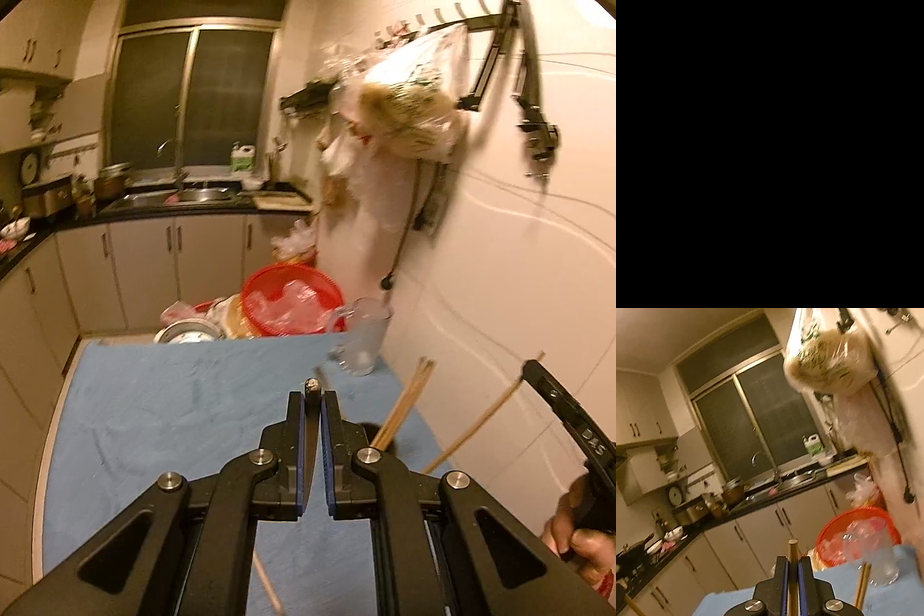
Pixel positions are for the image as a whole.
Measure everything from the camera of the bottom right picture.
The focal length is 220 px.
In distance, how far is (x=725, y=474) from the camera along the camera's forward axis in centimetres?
233.0

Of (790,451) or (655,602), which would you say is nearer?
(655,602)

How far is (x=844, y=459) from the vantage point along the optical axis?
172.4 centimetres

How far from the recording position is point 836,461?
178.0 centimetres

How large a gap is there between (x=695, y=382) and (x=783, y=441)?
3.997 ft

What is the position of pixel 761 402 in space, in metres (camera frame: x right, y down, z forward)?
(-0.091, -0.606, 2.160)

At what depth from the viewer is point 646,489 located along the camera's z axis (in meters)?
1.670

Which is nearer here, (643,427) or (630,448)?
(630,448)

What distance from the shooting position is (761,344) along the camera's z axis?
2.062 m

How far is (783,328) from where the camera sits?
189.8 centimetres

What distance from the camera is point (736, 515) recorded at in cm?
166.4

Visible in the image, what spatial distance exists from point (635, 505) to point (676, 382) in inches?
54.22

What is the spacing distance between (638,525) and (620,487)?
38.8 centimetres

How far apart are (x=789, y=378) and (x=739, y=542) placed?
1.425 meters

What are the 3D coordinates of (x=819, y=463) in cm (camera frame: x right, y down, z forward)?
(43.1, 0.6, 192.4)

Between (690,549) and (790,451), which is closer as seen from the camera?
(690,549)

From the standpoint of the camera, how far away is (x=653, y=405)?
204.1 cm
